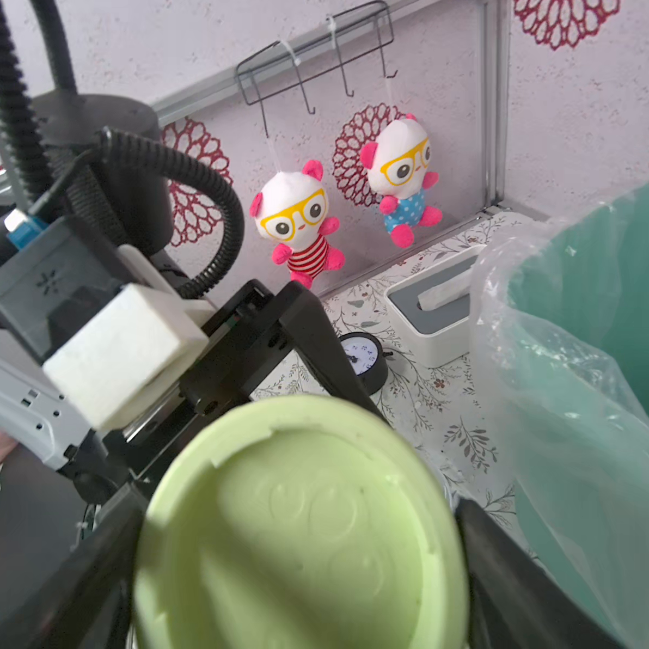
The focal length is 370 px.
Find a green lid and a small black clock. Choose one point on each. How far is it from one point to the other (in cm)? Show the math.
Green lid: pixel (300, 548), depth ≈ 8.1 cm
Small black clock: pixel (362, 348), depth ≈ 53.2 cm
Gap across the image ≈ 9.3 cm
Depth gap = 53.2 − 8.1 = 45.1 cm
Total distance = √(gap across the image² + depth gap²) = √(9.3² + 45.1²) = 46.0 cm
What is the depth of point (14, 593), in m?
0.471
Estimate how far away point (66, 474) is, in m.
0.394
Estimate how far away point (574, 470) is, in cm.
16.2
